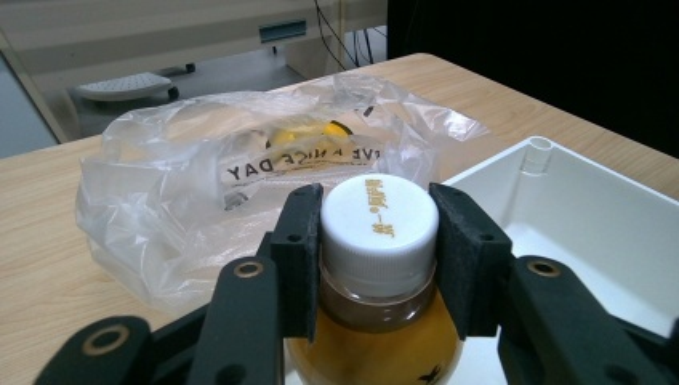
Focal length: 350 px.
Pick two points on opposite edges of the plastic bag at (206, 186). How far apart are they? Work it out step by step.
True size ≈ 27.9 cm
Edge pixels: (91, 247), (398, 87)
Size in the image = √((398 - 91)² + (247 - 87)²) = 346 px
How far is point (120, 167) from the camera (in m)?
0.225
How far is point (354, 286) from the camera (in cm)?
7.9
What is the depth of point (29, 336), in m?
0.234
